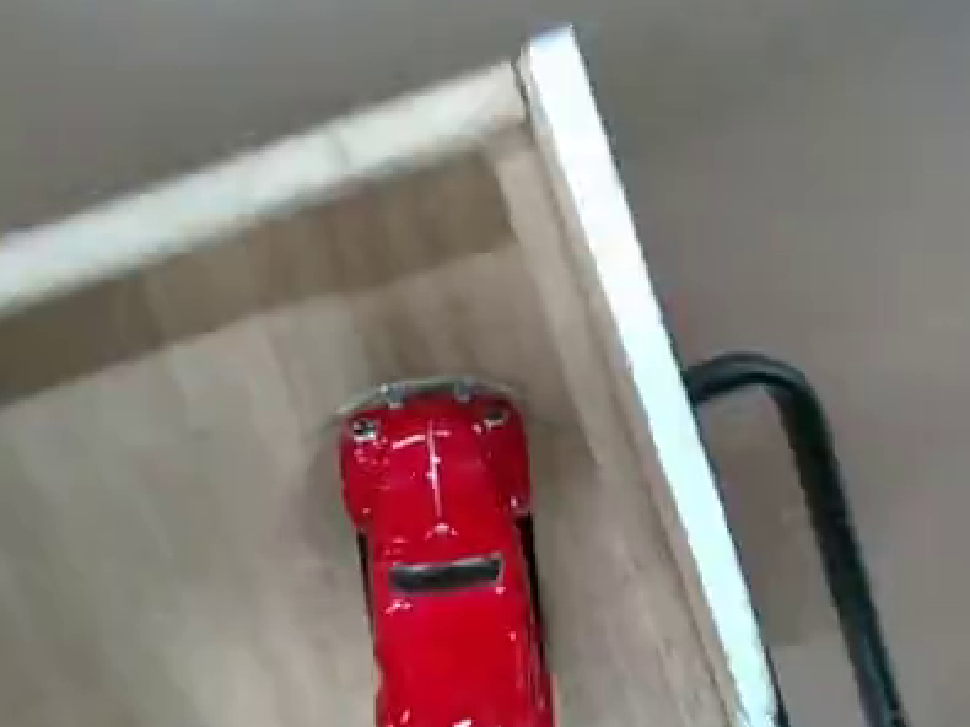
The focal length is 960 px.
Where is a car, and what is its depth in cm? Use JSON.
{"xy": [435, 472], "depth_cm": 22.1}
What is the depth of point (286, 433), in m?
0.227
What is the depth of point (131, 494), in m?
0.220
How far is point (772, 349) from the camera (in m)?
0.374
